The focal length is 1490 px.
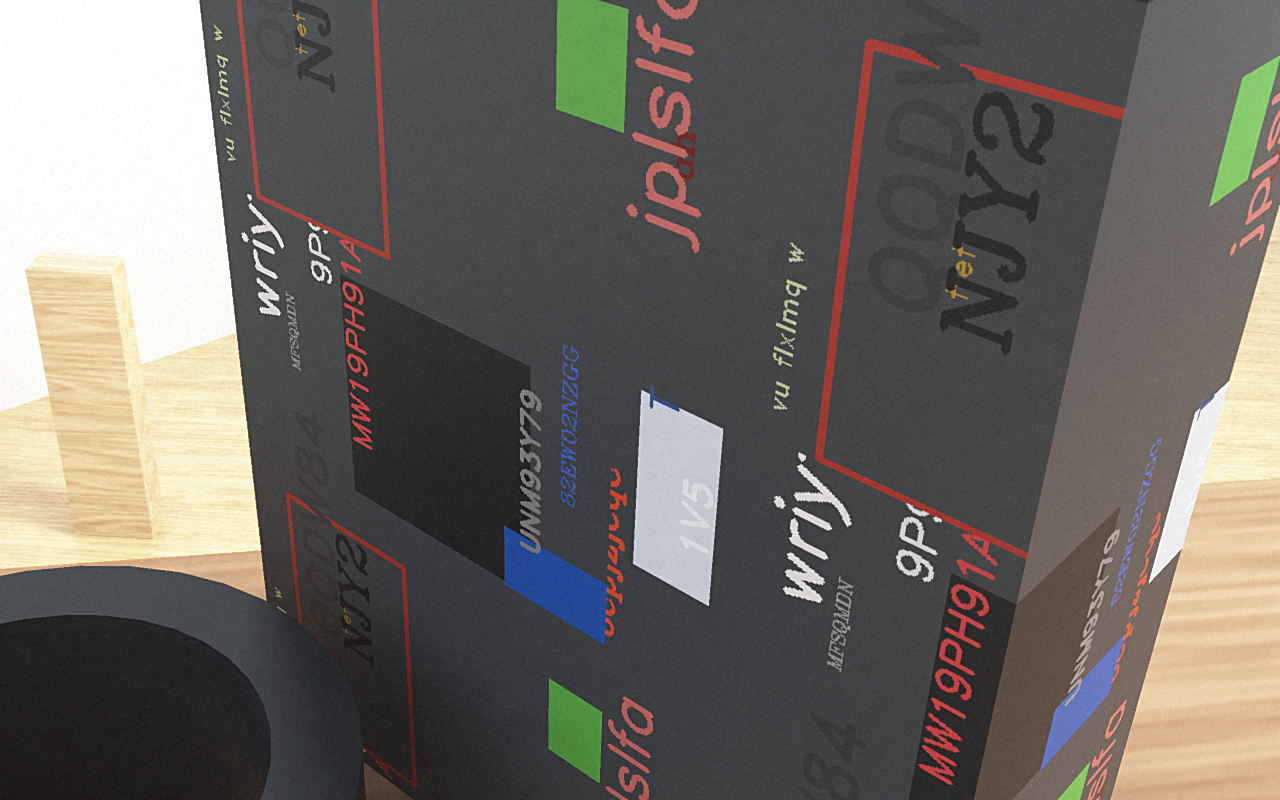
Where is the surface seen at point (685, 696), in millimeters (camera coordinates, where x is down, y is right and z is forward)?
(44, 7, 219)

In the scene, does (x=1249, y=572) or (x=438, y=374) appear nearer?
(x=438, y=374)

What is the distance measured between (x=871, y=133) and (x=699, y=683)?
0.296ft

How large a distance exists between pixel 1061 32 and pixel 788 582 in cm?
8.2

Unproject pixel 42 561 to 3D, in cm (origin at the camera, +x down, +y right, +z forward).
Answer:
(29.0, -107.4, 267.7)

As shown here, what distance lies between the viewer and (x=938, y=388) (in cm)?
16.7

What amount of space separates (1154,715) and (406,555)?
0.167 metres

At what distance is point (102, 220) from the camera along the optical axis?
3.082 metres

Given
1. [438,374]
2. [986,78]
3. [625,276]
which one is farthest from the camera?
[438,374]

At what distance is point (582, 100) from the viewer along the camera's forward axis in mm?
187

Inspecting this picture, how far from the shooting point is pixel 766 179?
0.172m

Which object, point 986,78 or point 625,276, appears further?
point 625,276

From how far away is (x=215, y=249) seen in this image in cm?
329.8

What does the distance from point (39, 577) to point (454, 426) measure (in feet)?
0.293

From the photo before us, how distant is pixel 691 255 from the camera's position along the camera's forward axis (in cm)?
18.5

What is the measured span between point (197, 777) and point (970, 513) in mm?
167

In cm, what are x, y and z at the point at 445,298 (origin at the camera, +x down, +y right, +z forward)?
(-1.5, -2.9, 22.1)

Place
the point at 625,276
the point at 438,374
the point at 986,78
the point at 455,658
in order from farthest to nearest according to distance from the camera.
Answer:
the point at 455,658 > the point at 438,374 > the point at 625,276 > the point at 986,78

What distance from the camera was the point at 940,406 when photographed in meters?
0.168

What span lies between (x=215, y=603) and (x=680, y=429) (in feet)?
0.350

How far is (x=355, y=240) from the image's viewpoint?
0.230 m

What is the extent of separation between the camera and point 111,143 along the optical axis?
3026 mm
